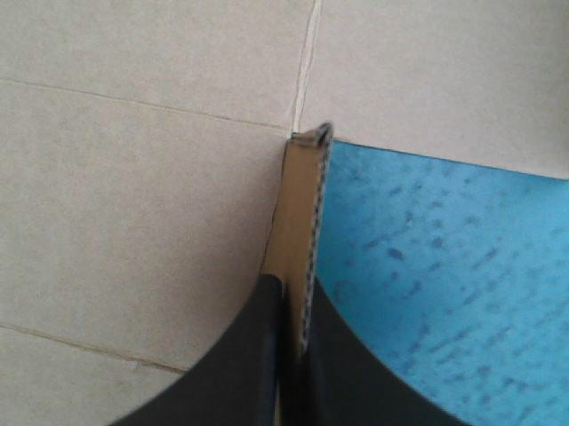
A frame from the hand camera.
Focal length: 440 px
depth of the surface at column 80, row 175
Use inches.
6.8 in.
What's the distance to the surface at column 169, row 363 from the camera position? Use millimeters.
167 mm.
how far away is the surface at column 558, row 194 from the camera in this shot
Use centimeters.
15.4 cm.
